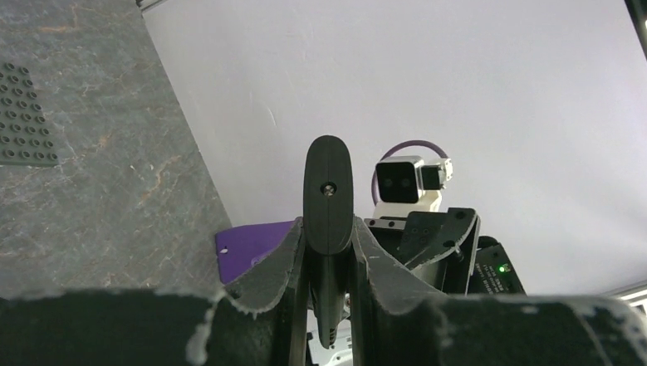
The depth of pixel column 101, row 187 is 0.50 meters.
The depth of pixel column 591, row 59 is 0.71 meters.
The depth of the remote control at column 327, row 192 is 0.10 meters.
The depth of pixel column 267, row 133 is 0.84 meters.
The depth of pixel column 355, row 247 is 0.11 meters.
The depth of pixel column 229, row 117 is 0.85 meters.
